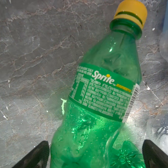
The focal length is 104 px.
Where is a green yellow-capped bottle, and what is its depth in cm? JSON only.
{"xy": [97, 99], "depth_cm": 7.5}
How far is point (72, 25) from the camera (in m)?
0.115
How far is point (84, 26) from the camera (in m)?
0.116
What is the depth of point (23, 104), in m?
0.132
